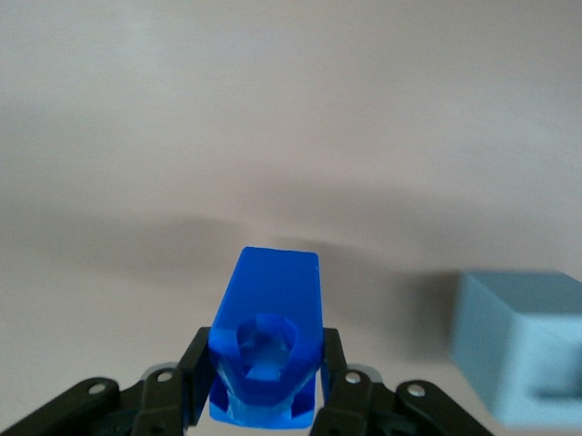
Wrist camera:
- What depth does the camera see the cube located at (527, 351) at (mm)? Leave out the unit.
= 243
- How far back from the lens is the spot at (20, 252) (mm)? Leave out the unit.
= 296
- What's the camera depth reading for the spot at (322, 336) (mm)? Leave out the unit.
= 139
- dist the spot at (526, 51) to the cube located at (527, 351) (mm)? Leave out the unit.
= 224
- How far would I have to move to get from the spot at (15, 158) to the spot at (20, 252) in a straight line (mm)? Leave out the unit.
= 81
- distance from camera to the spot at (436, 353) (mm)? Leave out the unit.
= 332
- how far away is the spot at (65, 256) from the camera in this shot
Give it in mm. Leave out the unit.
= 299
